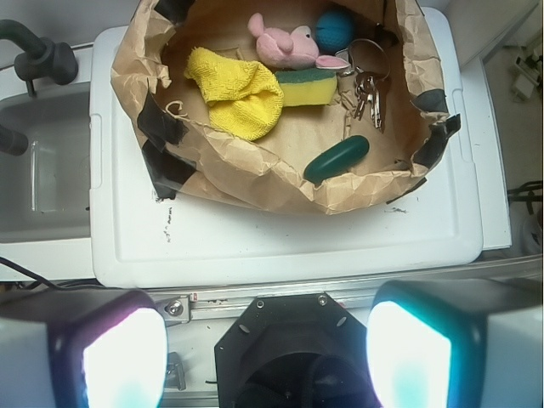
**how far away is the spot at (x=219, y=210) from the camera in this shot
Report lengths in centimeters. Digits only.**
28.7

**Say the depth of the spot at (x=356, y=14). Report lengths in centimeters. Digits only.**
26.5

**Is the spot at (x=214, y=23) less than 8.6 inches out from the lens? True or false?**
false

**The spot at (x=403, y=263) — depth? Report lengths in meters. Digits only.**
0.280

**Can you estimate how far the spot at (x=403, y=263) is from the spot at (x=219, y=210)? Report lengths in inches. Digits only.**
7.7

